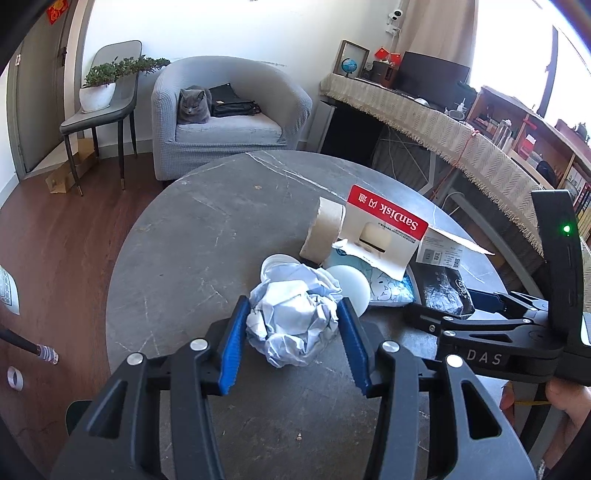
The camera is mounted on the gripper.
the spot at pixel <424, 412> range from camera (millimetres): 105
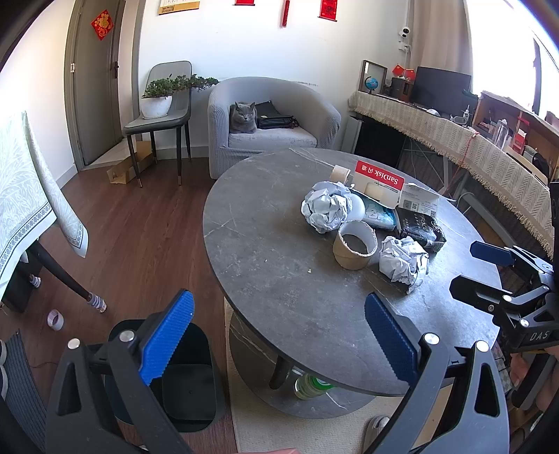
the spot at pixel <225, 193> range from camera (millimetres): 269
